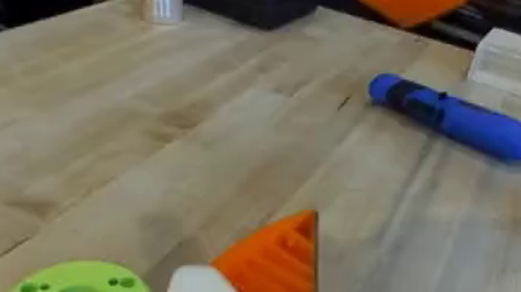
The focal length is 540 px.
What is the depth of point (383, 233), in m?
0.46
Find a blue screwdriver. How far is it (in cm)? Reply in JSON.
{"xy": [483, 129], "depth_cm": 57.8}
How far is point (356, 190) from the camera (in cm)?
50.0
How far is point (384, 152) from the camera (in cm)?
56.7
